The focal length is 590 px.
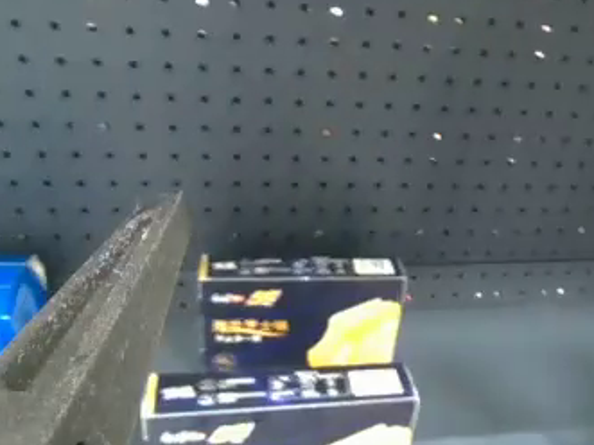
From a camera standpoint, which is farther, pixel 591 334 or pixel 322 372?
pixel 591 334

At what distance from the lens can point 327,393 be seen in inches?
15.04

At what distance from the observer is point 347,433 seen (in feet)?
1.28

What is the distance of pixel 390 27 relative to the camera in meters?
0.50

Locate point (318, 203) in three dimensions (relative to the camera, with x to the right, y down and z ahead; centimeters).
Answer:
(2.3, -1.8, 57.3)

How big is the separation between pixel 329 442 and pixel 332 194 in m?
0.25

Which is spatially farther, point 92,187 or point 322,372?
point 92,187

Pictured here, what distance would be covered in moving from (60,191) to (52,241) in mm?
53

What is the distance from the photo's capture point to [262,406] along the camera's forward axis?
37.4 centimetres

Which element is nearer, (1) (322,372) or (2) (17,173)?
(1) (322,372)

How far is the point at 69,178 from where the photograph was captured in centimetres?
54.2

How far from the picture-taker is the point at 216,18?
48.9cm

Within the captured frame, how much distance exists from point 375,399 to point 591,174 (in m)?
0.37

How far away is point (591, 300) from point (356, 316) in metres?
0.33

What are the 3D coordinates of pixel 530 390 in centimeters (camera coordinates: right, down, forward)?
(22.5, 16.2, 53.4)

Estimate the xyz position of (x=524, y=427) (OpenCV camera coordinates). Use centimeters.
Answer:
(20.6, 18.5, 49.7)

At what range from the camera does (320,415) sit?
380 millimetres

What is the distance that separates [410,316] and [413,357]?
2.33 inches

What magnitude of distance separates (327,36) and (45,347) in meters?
0.45

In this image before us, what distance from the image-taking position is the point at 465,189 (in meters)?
0.58

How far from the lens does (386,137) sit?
0.55 metres
